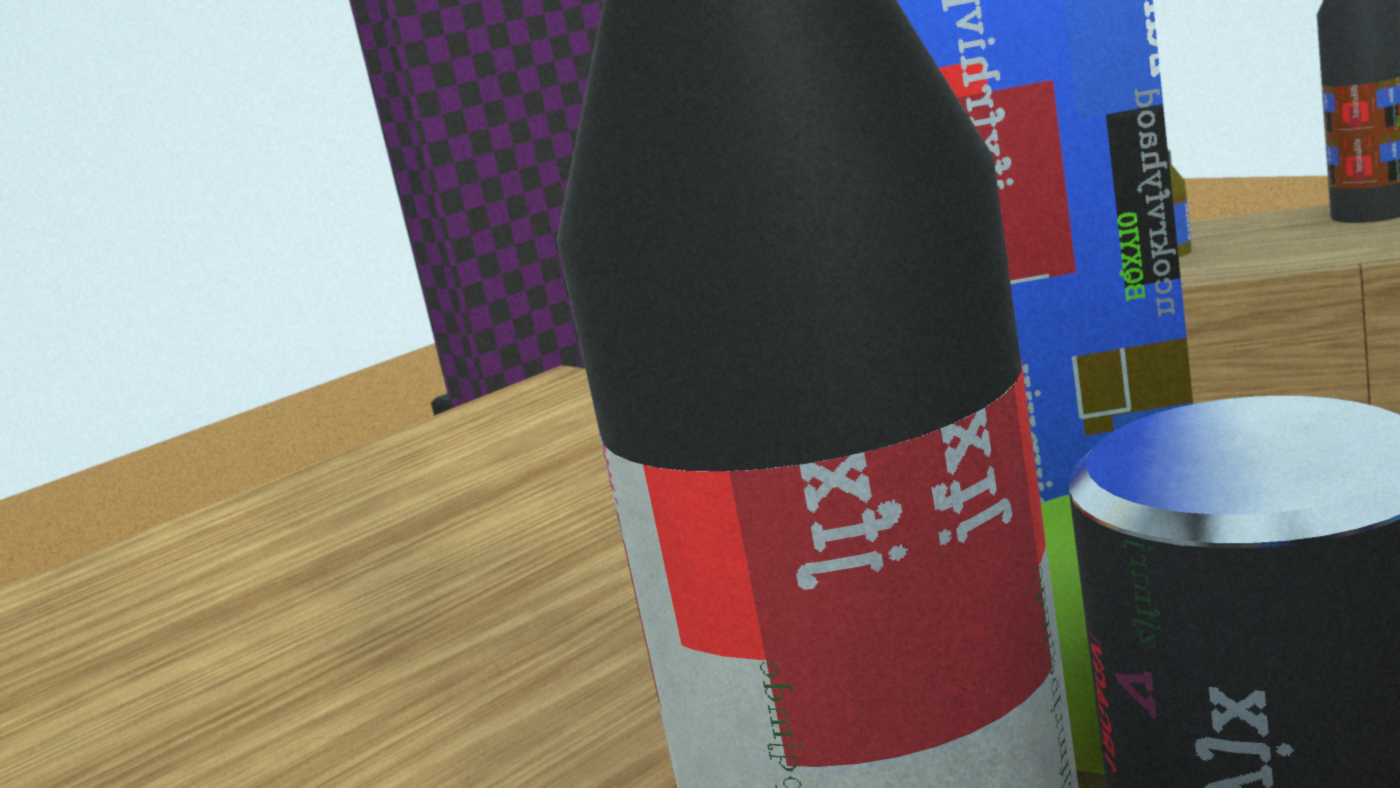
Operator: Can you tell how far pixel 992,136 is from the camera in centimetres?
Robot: 39.9 centimeters
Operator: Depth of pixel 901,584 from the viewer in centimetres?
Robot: 23.5 centimeters
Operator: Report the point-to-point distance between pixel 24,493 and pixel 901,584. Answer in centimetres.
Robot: 453.9 centimeters
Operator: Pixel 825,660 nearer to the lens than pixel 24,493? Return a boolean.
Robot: True
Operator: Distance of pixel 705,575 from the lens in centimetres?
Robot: 24.1 centimeters
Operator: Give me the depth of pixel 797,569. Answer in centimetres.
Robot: 23.4 centimeters
